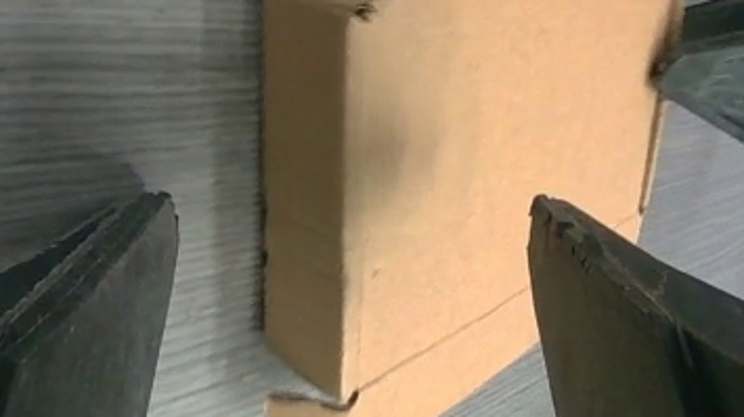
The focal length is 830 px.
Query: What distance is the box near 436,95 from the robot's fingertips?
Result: 0.030 m.
